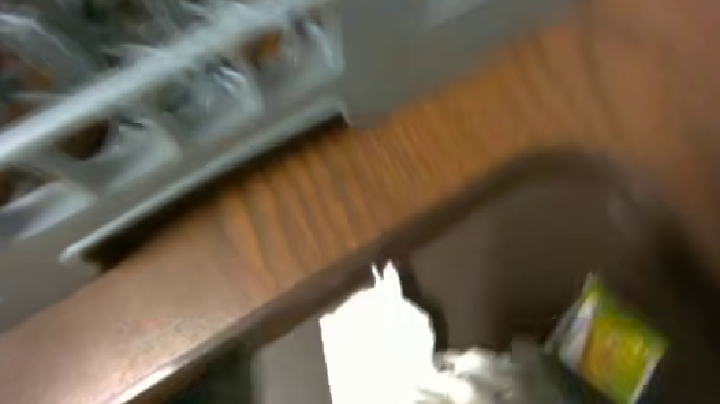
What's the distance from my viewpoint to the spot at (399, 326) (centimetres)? Roughly 20.8 centimetres from the viewpoint.
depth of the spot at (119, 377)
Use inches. That's 8.5 inches.
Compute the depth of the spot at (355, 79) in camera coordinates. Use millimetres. That's 202 millimetres.
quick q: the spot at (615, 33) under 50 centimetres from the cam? Yes.
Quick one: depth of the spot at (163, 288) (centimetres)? About 22.7 centimetres from the camera.
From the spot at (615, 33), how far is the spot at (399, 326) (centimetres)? Approximately 21.2 centimetres.
